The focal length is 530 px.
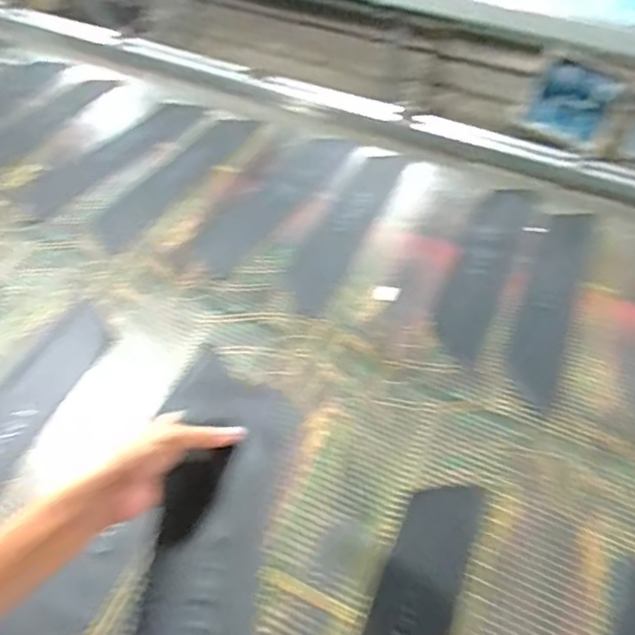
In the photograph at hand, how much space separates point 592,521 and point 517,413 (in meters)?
0.17

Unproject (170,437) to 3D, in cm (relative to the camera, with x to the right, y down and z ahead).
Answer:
(-12.4, 10.2, 44.7)

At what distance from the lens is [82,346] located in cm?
83.7

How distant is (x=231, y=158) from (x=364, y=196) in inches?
12.06

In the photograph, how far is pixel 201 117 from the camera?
1244 mm

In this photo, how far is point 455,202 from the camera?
1.10 meters

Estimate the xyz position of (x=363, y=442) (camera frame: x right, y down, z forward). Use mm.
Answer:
(67, 179, 758)

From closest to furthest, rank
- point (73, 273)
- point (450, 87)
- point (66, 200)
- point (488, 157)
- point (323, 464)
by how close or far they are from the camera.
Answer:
point (323, 464), point (73, 273), point (66, 200), point (488, 157), point (450, 87)

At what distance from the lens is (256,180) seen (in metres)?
1.11

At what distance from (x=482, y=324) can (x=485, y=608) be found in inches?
18.06

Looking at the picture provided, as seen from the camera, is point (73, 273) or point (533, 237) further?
point (533, 237)

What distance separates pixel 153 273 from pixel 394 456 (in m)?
0.52

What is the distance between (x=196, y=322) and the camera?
882 millimetres

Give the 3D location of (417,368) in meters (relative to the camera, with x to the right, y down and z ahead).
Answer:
(0.158, 0.081, 0.837)

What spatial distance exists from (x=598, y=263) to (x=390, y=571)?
69.2 cm

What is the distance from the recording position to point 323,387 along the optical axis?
81.6cm

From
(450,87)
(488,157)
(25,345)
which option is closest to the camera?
(25,345)

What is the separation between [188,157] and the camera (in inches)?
44.58

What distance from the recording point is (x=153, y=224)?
40.20 inches

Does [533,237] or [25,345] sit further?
[533,237]

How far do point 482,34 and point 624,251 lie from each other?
1.89 metres

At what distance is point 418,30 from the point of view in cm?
242.6

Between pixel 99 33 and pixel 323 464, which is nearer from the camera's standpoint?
pixel 323 464
